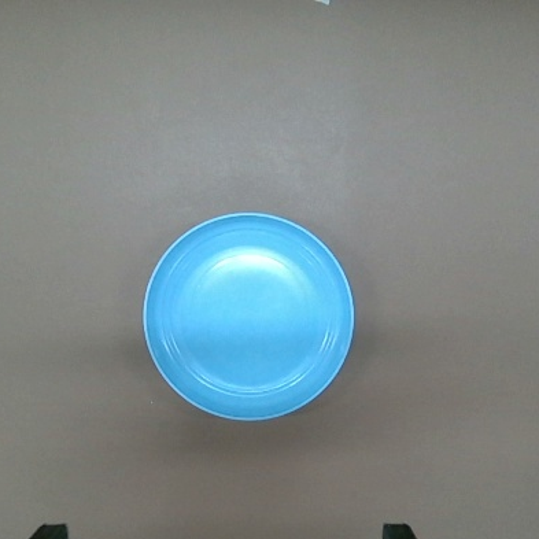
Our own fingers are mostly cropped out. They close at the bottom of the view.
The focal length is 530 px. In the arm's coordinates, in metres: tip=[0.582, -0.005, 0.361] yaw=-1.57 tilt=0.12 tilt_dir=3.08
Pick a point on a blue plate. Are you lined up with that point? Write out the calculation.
Blue plate: pixel (248, 305)
Going straight down, the gripper lands at: (252, 324)
Gap right in the image ≈ -0.003 m
Gap up in the image ≈ 0.019 m
Image right, in the arm's axes = (cos(yaw), sin(yaw)) = (cos(-1.57), sin(-1.57)) = (0.001, -1.000)
Image up, in the arm's axes = (-sin(yaw), cos(yaw)) = (1.000, 0.001)
Move = gap right * image right + gap up * image up = -0.003 * (0.001, -1.000) + 0.019 * (1.000, 0.001) = (0.019, 0.003) m
Target = tip + move = (0.582, -0.005) + (0.019, 0.003) = (0.601, -0.002) m
Length of the move = sqrt(0.019^2 + 0.003^2) = 0.019 m
Lined up (within 0.02 m)? 0.019 < 0.02, so yes
